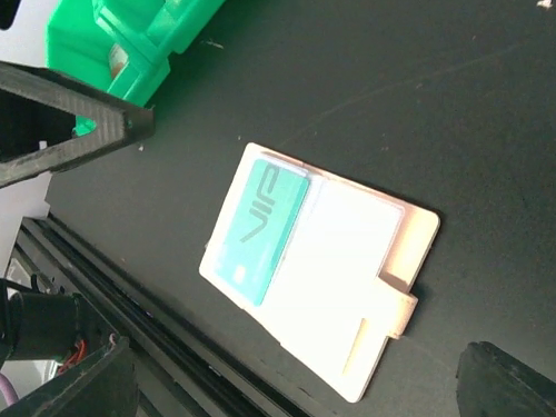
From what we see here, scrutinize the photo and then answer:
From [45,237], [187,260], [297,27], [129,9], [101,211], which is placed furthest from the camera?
[45,237]

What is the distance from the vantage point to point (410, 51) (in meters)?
0.24

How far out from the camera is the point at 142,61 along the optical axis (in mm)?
396

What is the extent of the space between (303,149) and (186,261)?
0.14 metres

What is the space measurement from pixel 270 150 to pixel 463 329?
173 millimetres

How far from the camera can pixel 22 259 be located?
2.038 feet

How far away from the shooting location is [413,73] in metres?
0.24

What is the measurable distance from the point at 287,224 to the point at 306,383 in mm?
93

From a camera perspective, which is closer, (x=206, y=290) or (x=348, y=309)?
(x=348, y=309)

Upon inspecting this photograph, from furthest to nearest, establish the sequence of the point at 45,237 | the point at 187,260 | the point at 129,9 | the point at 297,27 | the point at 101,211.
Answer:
the point at 45,237 > the point at 101,211 > the point at 129,9 > the point at 187,260 > the point at 297,27

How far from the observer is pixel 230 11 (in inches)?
15.17

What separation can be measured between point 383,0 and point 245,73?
0.411 feet

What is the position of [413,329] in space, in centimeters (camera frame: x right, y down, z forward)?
(6.5, 5.9, 20.8)

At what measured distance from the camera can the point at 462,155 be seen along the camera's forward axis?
0.21m

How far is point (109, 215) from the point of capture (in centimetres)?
46.8

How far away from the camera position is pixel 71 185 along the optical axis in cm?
56.6

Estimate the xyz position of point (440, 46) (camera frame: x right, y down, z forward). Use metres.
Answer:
(0.087, -0.087, 0.232)

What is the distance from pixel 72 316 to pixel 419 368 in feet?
1.12

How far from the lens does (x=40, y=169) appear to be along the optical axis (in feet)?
0.72

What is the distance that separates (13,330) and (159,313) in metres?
0.13

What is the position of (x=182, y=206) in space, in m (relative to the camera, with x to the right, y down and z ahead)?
(-0.081, -0.002, 0.373)

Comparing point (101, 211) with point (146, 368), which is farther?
point (101, 211)

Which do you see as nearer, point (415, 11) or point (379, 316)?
point (379, 316)
